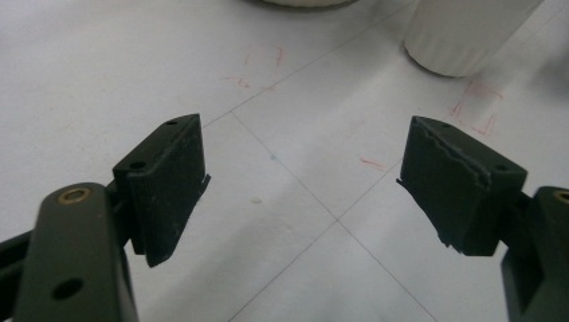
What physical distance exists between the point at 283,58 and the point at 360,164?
0.319 ft

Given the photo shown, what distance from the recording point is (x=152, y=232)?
0.077 m

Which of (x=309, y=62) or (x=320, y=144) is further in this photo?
(x=309, y=62)

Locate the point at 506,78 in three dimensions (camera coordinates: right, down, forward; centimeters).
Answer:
(16.5, -6.2, 21.5)

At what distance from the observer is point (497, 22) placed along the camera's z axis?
167 millimetres

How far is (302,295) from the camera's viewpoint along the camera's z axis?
0.132 meters

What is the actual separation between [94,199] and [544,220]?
103 mm

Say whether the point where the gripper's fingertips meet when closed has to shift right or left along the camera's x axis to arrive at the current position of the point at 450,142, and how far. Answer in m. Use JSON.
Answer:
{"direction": "right", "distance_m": 0.044}

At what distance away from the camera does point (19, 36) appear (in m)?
0.202

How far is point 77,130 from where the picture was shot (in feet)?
0.550

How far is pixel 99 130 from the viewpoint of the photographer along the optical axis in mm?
169

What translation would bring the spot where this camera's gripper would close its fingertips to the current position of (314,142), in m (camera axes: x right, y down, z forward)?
(0.013, -0.006, 0.067)

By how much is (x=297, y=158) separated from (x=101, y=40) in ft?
0.546

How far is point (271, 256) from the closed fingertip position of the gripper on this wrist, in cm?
6.1

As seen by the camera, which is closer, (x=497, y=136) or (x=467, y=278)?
(x=467, y=278)

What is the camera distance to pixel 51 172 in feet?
0.503

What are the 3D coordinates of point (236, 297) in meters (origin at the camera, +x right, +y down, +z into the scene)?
(-0.021, 0.061, 0.130)

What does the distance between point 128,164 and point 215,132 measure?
0.101 m

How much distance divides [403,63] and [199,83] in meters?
0.149

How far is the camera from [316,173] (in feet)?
0.540

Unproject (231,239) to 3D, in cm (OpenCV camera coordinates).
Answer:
(-2.6, 3.8, 14.3)

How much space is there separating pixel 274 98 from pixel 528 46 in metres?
0.217

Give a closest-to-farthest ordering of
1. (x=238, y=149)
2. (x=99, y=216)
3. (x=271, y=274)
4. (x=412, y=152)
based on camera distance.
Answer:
(x=99, y=216) → (x=412, y=152) → (x=271, y=274) → (x=238, y=149)

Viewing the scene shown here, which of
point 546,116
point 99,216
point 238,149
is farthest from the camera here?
point 546,116

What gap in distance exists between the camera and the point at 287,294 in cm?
13.2

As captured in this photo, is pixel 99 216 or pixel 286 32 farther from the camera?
pixel 286 32

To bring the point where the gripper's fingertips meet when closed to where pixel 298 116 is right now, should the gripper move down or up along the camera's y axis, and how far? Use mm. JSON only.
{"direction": "up", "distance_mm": 24}
